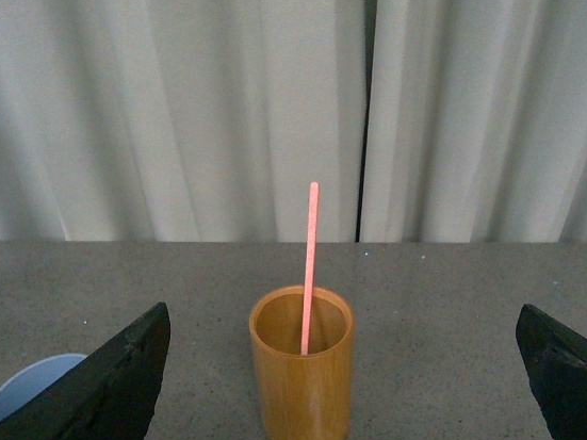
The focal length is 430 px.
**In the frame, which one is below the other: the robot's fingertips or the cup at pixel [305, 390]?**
The cup at pixel [305, 390].

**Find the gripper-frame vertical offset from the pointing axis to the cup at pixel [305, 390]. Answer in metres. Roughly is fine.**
Down 0.19 metres.

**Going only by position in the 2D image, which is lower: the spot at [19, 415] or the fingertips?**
The spot at [19, 415].

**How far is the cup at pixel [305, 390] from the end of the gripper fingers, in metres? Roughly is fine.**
0.23 metres.

